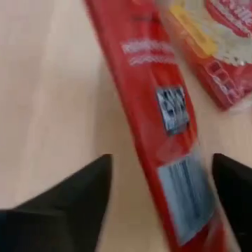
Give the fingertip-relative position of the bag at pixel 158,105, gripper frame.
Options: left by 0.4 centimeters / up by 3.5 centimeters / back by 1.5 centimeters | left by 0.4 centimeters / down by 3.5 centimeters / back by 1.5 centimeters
left by 0.4 centimeters / up by 3.5 centimeters / back by 1.5 centimeters

